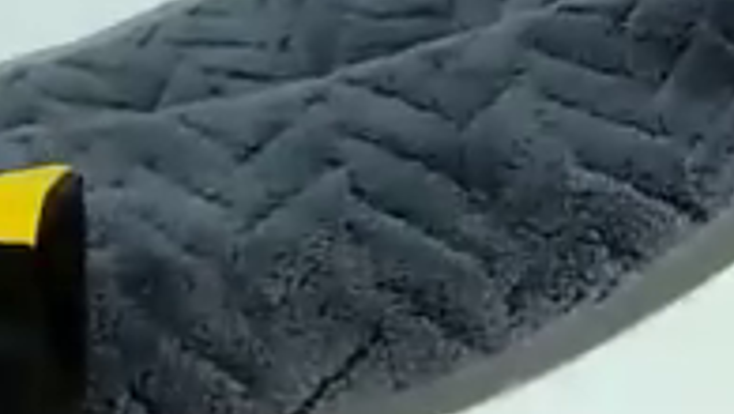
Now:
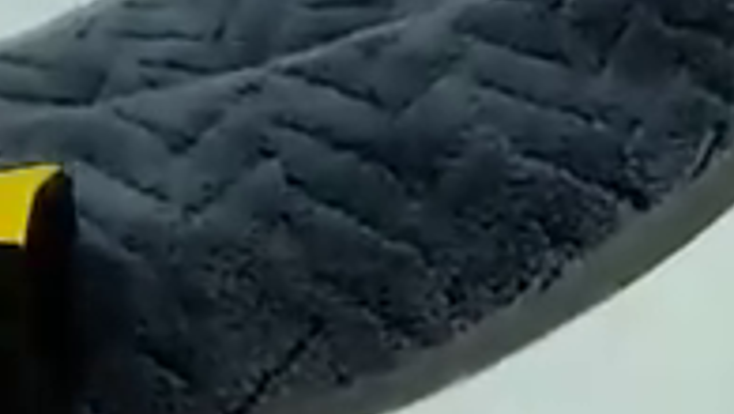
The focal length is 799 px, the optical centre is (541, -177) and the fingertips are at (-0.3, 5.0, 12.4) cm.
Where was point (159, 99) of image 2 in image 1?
[224, 107]
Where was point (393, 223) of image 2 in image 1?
[455, 234]
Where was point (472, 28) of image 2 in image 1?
[536, 42]
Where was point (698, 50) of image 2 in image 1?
out of view
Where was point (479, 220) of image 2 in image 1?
[540, 230]
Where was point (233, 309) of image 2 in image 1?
[295, 316]
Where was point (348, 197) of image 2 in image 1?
[411, 208]
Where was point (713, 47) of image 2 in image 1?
out of view
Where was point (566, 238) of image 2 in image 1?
[624, 251]
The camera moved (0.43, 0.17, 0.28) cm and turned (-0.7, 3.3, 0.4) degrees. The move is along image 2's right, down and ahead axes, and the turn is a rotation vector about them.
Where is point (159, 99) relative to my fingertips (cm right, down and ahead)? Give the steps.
In image 1: (224, 107)
Lens distortion: too large to triangulate
Depth by eye ≈ 15.4 cm
Right of the camera ≈ -8.4 cm
Down from the camera ≈ 6.1 cm
From the fingertips = (right, down, depth) - fingertips = (-8.4, 6.1, 15.4) - (-0.3, 5.0, 12.4) = (-8.1, 1.1, 3.0) cm
If I closed now, would that point be between the fingertips? no
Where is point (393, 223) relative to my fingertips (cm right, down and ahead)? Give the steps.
In image 1: (455, 234)
Lens distortion: too large to triangulate
Depth by eye ≈ 13.4 cm
Right of the camera ≈ -2.8 cm
Down from the camera ≈ 7.5 cm
From the fingertips = (right, down, depth) - fingertips = (-2.8, 7.5, 13.4) - (-0.3, 5.0, 12.4) = (-2.5, 2.5, 1.0) cm
If I closed now, would that point be between the fingertips? no
